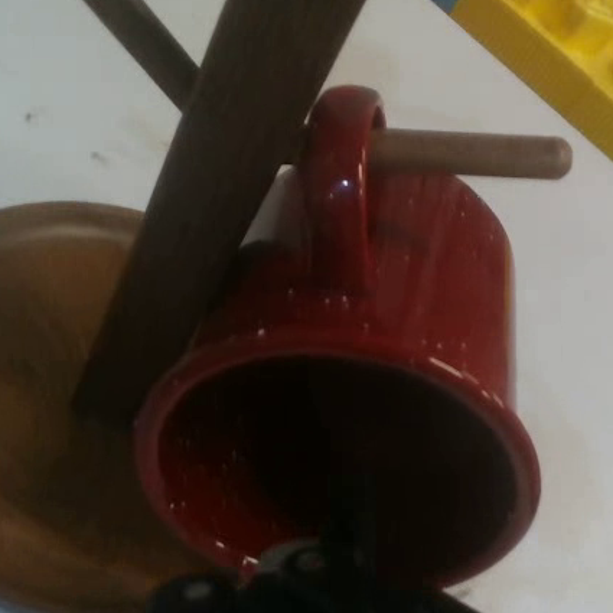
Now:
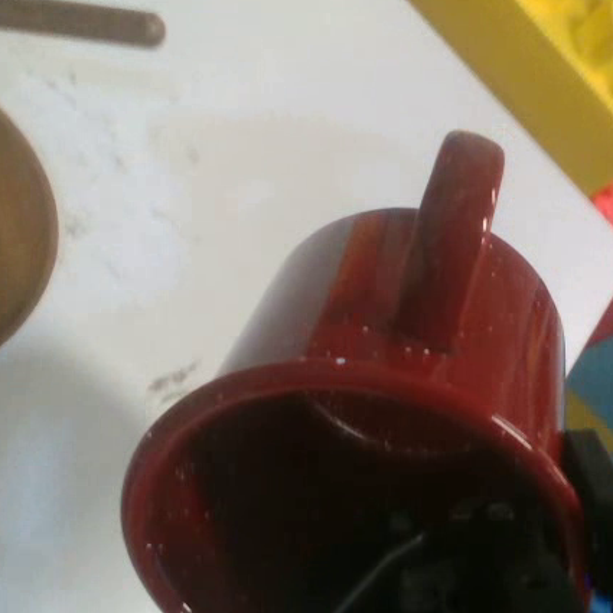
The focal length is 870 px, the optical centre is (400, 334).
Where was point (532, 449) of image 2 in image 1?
moved
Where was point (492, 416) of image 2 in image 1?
moved
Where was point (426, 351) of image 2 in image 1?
moved
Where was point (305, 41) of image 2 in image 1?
[520, 200]
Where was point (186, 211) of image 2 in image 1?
hidden
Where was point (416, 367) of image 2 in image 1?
moved
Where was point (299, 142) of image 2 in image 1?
[532, 299]
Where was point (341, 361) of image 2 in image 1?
moved
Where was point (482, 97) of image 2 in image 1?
out of view
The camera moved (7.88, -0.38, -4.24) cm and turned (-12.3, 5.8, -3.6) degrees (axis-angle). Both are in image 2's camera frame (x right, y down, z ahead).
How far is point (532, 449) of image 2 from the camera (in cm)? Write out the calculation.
In image 1: it moved, so can't triangulate
Estimated depth ≈ 14.2 cm
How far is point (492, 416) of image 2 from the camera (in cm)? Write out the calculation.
In image 1: it moved, so can't triangulate
Estimated depth ≈ 14.0 cm
